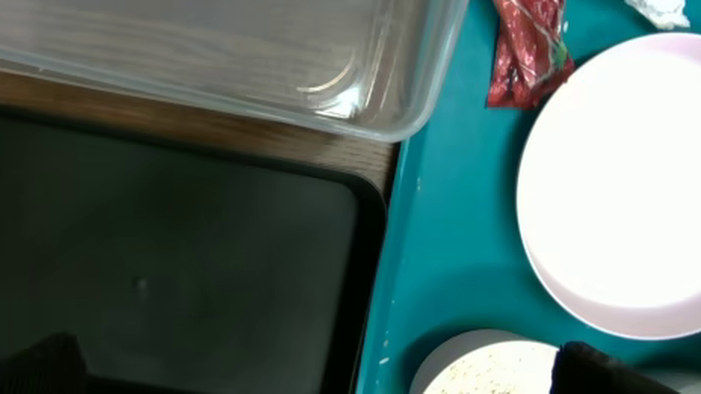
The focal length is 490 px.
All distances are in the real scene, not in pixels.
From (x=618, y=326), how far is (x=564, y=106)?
0.470ft

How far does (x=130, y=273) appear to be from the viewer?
297mm

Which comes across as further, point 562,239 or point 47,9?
point 562,239

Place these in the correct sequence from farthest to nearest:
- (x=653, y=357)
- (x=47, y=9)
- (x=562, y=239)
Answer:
(x=653, y=357)
(x=562, y=239)
(x=47, y=9)

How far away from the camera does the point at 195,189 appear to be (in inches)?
11.66

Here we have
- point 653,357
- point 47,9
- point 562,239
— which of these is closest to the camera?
point 47,9

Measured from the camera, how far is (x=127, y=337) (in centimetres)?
30.2

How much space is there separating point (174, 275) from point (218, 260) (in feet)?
0.095

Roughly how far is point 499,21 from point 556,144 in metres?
0.082

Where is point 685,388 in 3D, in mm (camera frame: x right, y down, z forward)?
(202, 116, 310)

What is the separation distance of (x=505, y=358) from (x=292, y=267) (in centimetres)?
14.7

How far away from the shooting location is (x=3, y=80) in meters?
0.274

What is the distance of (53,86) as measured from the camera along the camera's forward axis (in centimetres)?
27.8

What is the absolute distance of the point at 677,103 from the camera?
317 millimetres

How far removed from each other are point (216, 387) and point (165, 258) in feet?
0.295

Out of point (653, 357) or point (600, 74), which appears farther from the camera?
point (653, 357)

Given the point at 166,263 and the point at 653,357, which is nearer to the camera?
the point at 166,263

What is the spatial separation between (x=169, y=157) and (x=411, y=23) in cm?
16.6

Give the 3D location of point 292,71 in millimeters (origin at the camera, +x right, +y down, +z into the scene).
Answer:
(-35, -76, 293)

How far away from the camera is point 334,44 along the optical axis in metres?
0.293

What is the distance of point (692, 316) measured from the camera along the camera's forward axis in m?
0.325

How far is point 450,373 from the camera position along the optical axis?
12.33 inches

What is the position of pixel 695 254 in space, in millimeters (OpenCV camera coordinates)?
(225, 37, 334)
